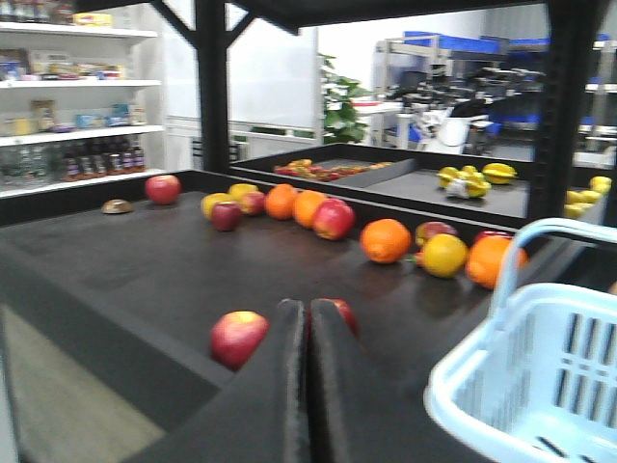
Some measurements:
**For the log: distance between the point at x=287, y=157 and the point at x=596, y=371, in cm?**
156.8

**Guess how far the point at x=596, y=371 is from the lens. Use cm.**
48.0

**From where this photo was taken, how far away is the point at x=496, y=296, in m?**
0.412

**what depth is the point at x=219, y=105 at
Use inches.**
61.2

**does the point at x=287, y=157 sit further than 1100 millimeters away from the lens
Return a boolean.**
true

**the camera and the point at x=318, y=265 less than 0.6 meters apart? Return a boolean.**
false

